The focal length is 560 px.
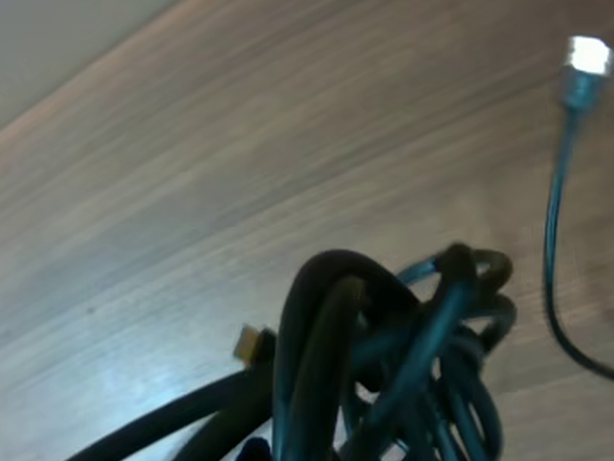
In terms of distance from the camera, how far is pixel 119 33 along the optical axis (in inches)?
20.76

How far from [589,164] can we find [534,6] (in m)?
0.114

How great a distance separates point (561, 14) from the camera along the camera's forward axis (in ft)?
1.179

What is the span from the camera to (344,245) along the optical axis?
38.0cm

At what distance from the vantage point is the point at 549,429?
302 millimetres

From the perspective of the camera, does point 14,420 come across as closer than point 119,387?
No

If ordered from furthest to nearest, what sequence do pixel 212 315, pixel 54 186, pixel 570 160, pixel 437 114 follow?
pixel 54 186 → pixel 212 315 → pixel 437 114 → pixel 570 160

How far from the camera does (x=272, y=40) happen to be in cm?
45.3

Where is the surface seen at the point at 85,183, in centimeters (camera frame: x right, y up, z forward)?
(-20.2, 4.3, 50.4)

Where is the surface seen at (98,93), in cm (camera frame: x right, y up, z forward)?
(-19.7, 12.9, 52.7)

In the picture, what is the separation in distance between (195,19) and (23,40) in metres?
0.159

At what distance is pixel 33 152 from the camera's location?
54.8 cm

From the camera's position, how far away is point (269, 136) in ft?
1.414

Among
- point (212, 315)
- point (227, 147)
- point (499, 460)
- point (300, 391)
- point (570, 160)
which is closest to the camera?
point (300, 391)

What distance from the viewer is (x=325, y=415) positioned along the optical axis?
74mm

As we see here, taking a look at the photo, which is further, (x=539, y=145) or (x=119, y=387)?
(x=119, y=387)

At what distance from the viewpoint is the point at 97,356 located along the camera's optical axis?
0.448 meters

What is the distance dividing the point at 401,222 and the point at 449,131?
0.067 meters

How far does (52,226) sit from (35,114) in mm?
130

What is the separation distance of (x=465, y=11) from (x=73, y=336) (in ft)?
1.298

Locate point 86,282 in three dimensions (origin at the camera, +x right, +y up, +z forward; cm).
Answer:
(-19.0, -4.6, 47.3)

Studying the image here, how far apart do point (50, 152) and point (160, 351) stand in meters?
0.245

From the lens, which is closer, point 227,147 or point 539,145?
point 539,145
